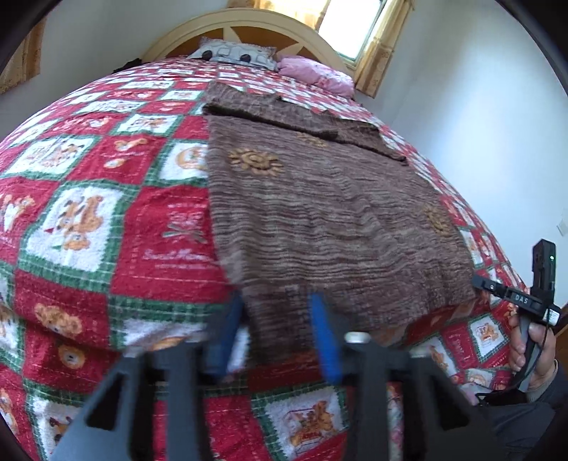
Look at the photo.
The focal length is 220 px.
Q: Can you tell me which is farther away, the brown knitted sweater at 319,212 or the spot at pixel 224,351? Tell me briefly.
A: It would be the brown knitted sweater at 319,212.
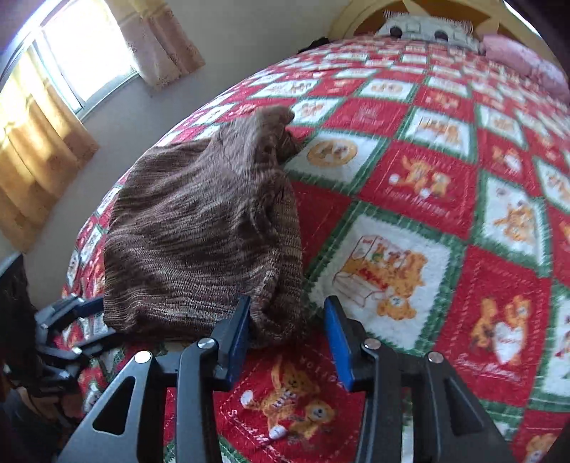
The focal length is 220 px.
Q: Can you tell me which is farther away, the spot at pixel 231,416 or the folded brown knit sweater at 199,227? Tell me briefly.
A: It would be the folded brown knit sweater at 199,227.
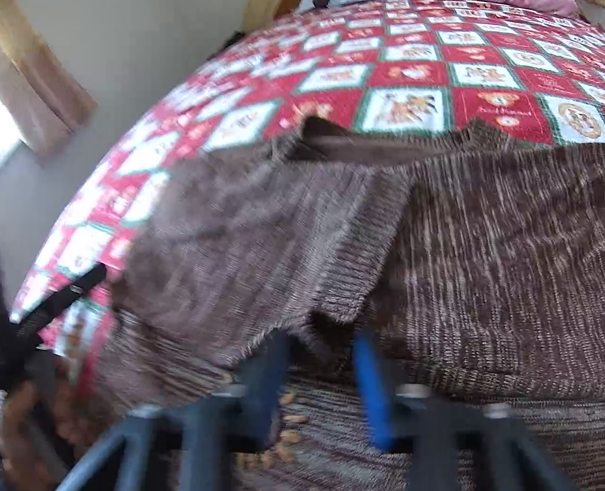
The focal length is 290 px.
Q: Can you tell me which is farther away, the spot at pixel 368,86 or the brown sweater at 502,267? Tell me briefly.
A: It would be the spot at pixel 368,86.
